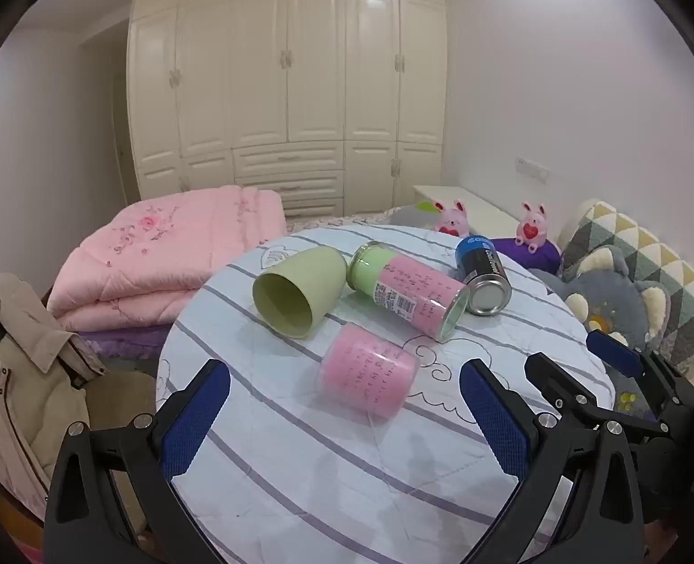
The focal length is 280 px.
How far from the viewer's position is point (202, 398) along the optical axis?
0.084 m

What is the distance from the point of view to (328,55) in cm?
140.2

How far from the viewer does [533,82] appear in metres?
0.888

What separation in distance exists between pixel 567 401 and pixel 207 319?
34.9 cm

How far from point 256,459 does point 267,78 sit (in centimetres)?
198.4

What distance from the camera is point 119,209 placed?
240.3 cm

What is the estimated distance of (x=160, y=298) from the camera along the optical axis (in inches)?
28.00

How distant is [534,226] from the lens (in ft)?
2.499

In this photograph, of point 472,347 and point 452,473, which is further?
point 472,347

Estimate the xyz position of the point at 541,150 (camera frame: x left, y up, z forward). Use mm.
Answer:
(-957, 645, 1004)

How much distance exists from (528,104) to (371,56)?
1101 mm

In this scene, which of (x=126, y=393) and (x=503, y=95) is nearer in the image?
(x=126, y=393)

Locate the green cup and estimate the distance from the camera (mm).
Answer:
[289,296], 325 mm

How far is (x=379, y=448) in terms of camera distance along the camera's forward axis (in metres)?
0.188

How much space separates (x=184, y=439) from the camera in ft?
0.220

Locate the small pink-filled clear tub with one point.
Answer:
[368, 376]

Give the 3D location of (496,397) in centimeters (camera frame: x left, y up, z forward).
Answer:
(-5.1, -3.9, 8.0)

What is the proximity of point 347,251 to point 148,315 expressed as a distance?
0.684 meters

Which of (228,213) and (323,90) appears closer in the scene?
(228,213)
